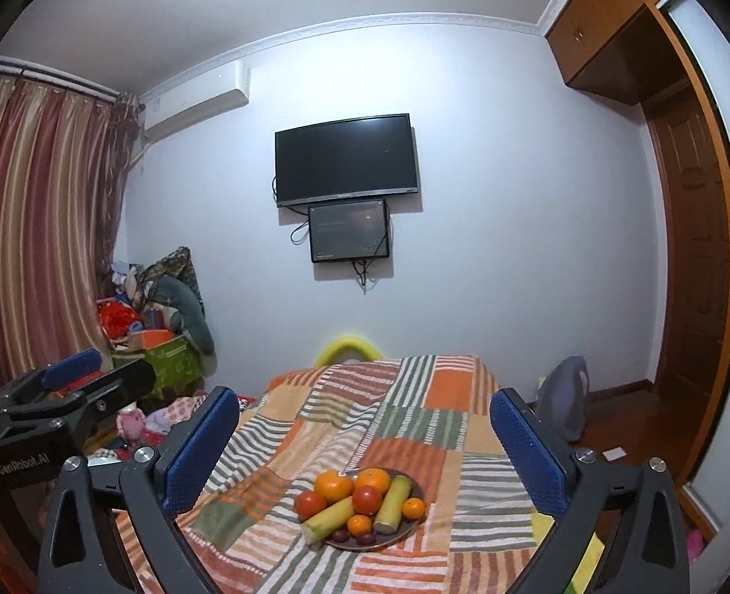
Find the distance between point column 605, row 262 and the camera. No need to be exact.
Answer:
1.3 m
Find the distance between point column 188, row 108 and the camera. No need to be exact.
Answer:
1.4 m
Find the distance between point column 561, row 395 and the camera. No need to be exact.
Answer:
1.2 m
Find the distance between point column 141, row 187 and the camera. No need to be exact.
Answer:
1.6 m
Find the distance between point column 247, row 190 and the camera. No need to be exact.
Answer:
1.5 m
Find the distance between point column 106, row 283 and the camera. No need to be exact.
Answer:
1.5 m
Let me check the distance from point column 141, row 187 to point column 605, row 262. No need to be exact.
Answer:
3.1 m
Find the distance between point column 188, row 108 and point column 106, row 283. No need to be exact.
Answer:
1.3 m
